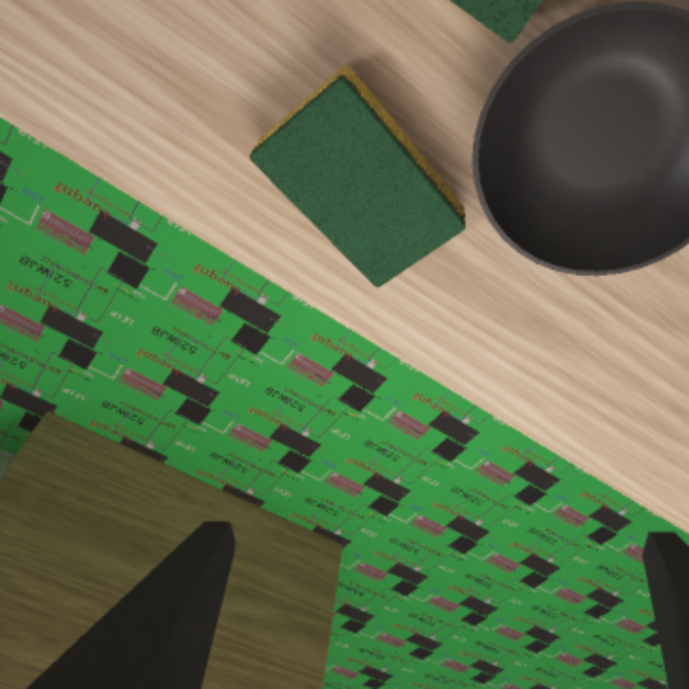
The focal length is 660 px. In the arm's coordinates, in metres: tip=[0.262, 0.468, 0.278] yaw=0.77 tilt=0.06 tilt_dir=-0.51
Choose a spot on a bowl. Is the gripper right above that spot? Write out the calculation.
Bowl: at (615, 138)
Spot straight below the gripper: (440, 115)
Gap right in the picture ≈ 0.091 m
Gap up in the picture ≈ -0.009 m
Picture right, in the arm's axes = (cos(yaw), sin(yaw)) = (cos(0.77), sin(0.77)) = (0.718, 0.696)
Picture up, in the arm's axes = (-sin(yaw), cos(yaw)) = (-0.696, 0.718)
Move = gap right * picture right + gap up * picture up = 0.091 * (0.718, 0.696) + (-0.009) * (-0.696, 0.718) = (0.072, 0.057) m
New position = tip + move = (0.262, 0.468) + (0.072, 0.057) = (0.334, 0.525) m
Length of the move = sqrt(0.072^2 + 0.057^2) = 0.092 m
Lined up (within 0.02 m)? 0.092 >= 0.02, so no
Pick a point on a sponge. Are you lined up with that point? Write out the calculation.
Sponge: at (360, 179)
Spot straight below the gripper: (440, 115)
Gap right in the picture ≈ -0.041 m
Gap up in the picture ≈ -0.025 m
Picture right, in the arm's axes = (cos(yaw), sin(yaw)) = (cos(0.77), sin(0.77)) = (0.718, 0.696)
Picture up, in the arm's axes = (-sin(yaw), cos(yaw)) = (-0.696, 0.718)
Move = gap right * picture right + gap up * picture up = -0.041 * (0.718, 0.696) + (-0.025) * (-0.696, 0.718) = (-0.012, -0.046) m
New position = tip + move = (0.262, 0.468) + (-0.012, -0.046) = (0.250, 0.422) m
Length of the move = sqrt((-0.012)^2 + (-0.046)^2) = 0.048 m
Lined up (within 0.02 m)? 0.048 >= 0.02, so no
